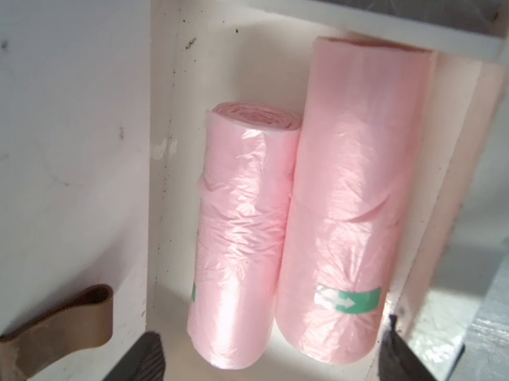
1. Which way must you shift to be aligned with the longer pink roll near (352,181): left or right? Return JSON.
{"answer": "right"}
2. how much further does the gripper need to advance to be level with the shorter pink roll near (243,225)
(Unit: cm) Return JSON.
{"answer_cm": 6.8}
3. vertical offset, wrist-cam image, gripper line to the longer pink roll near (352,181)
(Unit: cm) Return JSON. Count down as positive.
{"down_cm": -2.0}
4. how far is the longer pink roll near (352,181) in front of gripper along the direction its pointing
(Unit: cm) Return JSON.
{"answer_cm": 5.1}
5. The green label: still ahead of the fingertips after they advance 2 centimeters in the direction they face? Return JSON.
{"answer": true}
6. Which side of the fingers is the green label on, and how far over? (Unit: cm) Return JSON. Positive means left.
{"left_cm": -3.2}
